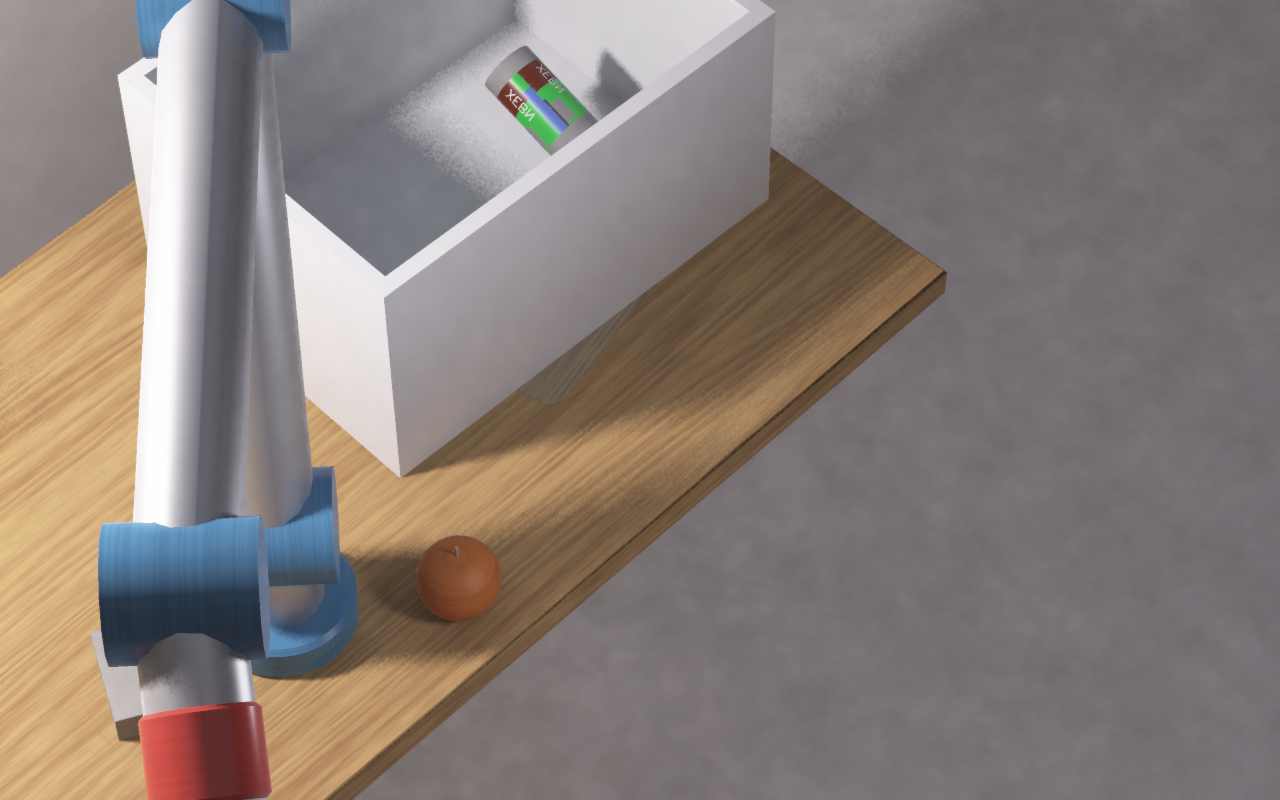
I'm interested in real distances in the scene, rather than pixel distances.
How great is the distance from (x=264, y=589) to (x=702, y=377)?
0.766m

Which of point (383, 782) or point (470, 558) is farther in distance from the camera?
point (383, 782)

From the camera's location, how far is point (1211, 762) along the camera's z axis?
3.465 meters

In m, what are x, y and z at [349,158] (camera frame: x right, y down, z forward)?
(-0.237, -0.197, 3.022)

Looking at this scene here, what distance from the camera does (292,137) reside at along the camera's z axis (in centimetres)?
297.9

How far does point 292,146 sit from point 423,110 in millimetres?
126

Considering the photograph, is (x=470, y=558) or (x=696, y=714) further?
(x=696, y=714)

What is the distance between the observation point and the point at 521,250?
2.759m

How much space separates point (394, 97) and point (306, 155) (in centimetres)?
9.6

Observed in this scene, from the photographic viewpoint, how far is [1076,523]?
3.631 meters

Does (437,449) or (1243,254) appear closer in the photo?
(437,449)

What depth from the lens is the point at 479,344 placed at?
2.797 m

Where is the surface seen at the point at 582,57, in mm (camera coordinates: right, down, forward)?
(-48, -283, 3065)

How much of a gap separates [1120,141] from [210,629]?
1.984 meters

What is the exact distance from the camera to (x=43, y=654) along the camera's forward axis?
273.5cm

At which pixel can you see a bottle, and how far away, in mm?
[539,100], 2931 mm

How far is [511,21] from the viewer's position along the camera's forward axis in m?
3.114

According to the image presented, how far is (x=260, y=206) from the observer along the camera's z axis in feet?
8.025
